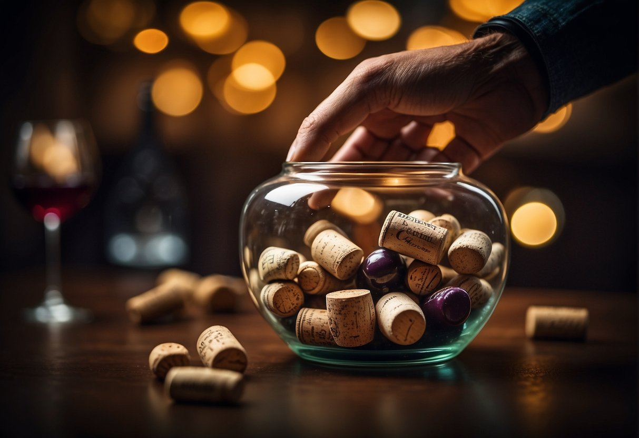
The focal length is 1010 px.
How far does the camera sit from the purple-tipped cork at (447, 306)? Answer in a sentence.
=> The distance from the camera to the purple-tipped cork at (447, 306) is 24.7 in.
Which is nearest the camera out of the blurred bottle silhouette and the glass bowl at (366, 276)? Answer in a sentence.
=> Between the blurred bottle silhouette and the glass bowl at (366, 276), the one closer to the camera is the glass bowl.
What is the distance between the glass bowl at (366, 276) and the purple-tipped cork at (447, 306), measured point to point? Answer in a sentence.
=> The purple-tipped cork at (447, 306) lies at a distance from the glass bowl at (366, 276) of about 2.2 in.
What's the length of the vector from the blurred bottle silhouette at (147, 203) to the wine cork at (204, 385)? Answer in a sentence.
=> distance from the blurred bottle silhouette at (147, 203) to the wine cork at (204, 385) is roughly 37.2 in
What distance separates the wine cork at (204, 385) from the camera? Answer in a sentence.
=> The wine cork at (204, 385) is at a depth of 22.9 in.
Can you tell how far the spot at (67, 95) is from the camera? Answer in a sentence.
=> Measured from the camera, the spot at (67, 95) is 63.8 in away.
